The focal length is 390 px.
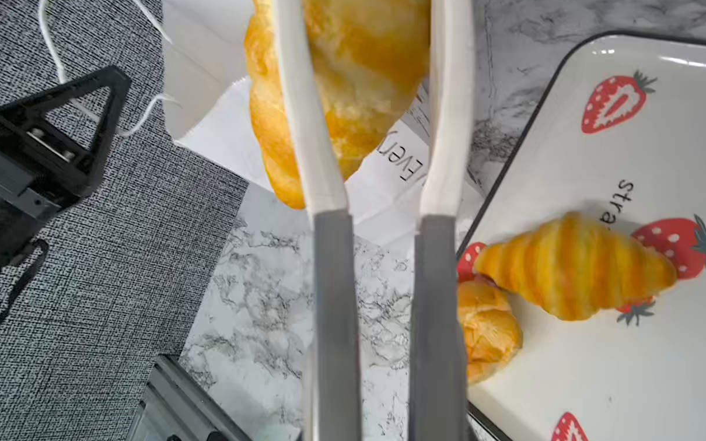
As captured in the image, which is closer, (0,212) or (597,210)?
(0,212)

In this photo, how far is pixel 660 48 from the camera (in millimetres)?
323

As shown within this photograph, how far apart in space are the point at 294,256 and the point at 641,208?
0.42m

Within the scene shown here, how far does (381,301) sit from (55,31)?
0.54 meters

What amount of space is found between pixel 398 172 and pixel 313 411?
0.26 m

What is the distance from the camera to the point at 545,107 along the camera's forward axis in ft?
1.24

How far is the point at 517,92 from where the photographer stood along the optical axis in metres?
0.42

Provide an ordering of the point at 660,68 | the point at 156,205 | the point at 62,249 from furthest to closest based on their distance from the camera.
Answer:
1. the point at 156,205
2. the point at 62,249
3. the point at 660,68

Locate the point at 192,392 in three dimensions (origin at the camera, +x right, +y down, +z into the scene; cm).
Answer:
(-23.8, 24.3, 62.7)

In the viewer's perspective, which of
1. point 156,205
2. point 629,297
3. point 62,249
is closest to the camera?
point 629,297

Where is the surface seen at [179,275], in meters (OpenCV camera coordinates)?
(-0.299, 0.090, 0.728)

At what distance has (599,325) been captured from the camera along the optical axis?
0.983 ft

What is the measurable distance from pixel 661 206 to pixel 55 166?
1.472 ft

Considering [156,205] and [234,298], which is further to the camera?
[156,205]

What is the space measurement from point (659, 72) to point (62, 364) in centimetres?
83.0

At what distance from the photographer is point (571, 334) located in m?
0.31

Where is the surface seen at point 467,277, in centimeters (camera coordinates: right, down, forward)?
(11.4, 5.2, 37.8)

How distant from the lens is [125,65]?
0.62m

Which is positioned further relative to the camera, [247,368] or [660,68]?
[247,368]

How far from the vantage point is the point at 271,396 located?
52.1cm

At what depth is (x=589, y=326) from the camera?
30.4 centimetres

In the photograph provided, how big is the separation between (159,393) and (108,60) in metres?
0.49

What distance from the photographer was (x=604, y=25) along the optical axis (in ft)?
1.23
